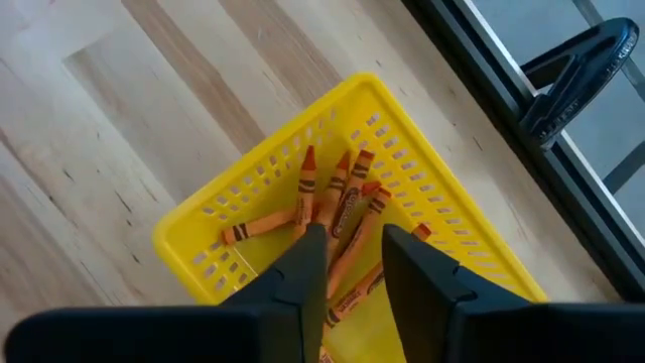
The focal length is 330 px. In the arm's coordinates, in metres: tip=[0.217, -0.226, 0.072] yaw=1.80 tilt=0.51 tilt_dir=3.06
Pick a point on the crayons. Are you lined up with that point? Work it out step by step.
Crayons: at (343, 218)
Spot straight below the gripper: (323, 230)
Offset right in the picture ≈ 0.008 m
Offset up in the picture ≈ 0.006 m
Picture right, in the arm's axes = (cos(yaw), sin(yaw)) = (cos(1.80), sin(1.80)) = (-0.227, 0.974)
Picture up, in the arm's axes = (-sin(yaw), cos(yaw)) = (-0.974, -0.227)
Move = offset right × picture right + offset up × picture up = 0.008 × (-0.227, 0.974) + 0.006 × (-0.974, -0.227) = (-0.008, 0.006) m
Target = tip + move = (0.217, -0.226) + (-0.008, 0.006) = (0.209, -0.220) m
Length of the move = √((-0.008)² + 0.006²) = 0.010 m
Lined up (within 0.02 m)? 0.010 < 0.02, so yes
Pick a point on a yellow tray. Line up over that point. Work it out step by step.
Yellow tray: at (252, 218)
Spot straight below the gripper: (323, 230)
Offset right in the picture ≈ -0.041 m
Offset up in the picture ≈ 0.006 m
Picture right, in the arm's axes = (cos(yaw), sin(yaw)) = (cos(1.80), sin(1.80)) = (-0.227, 0.974)
Picture up, in the arm's axes = (-sin(yaw), cos(yaw)) = (-0.974, -0.227)
Move = offset right × picture right + offset up × picture up = -0.041 × (-0.227, 0.974) + 0.006 × (-0.974, -0.227) = (0.003, -0.041) m
Target = tip + move = (0.217, -0.226) + (0.003, -0.041) = (0.220, -0.267) m
Length of the move = √(0.003² + (-0.041)²) = 0.041 m
Lined up already (within 0.02 m)? 0.041 ≥ 0.02, so no
